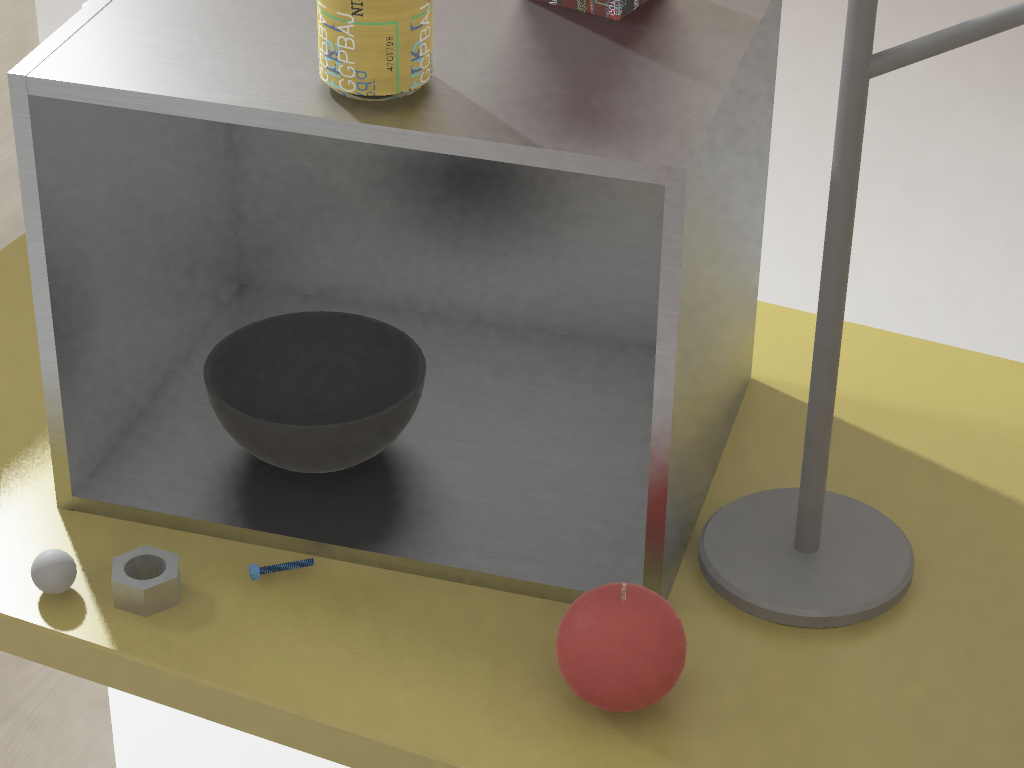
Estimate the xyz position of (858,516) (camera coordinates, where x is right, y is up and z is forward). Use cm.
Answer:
(21.4, -8.2, 139.4)

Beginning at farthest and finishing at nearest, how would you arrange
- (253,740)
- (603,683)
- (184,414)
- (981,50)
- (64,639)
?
(981,50)
(253,740)
(184,414)
(64,639)
(603,683)

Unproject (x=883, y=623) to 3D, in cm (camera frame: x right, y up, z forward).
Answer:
(21.9, -14.1, 132.7)

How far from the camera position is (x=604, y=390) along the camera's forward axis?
4.982ft

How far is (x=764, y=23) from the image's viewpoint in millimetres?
1349

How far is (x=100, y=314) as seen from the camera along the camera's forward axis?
1.403 meters

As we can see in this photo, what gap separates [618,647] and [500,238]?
16.56 inches

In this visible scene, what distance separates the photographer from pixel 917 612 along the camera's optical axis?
4.384 feet

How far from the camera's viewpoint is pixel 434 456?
4.753 feet

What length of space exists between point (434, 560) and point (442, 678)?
0.320 ft

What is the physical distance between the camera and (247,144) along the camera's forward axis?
1.572 m

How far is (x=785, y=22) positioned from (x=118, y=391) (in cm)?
285.6

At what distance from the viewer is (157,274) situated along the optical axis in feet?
4.859

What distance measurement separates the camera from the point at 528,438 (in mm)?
1468

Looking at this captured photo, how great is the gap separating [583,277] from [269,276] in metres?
0.236

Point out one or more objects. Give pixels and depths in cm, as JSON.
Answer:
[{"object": "ball", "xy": [53, 571], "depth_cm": 132.3}, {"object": "bolt", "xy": [278, 567], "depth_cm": 135.5}]

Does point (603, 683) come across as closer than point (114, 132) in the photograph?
Yes
